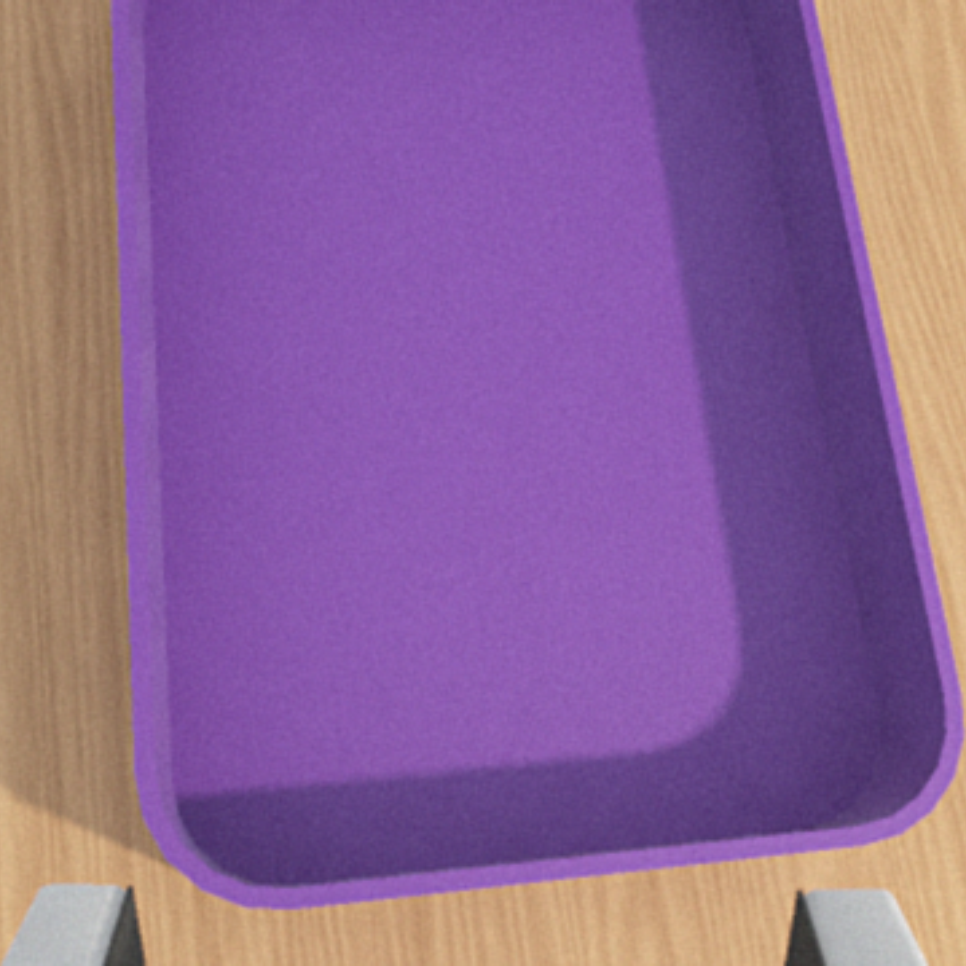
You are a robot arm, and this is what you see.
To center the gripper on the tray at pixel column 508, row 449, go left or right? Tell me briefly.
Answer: The tray? right.
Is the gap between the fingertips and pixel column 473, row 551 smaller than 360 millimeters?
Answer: yes
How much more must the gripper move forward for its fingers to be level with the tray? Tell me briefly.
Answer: Still 216 millimeters.
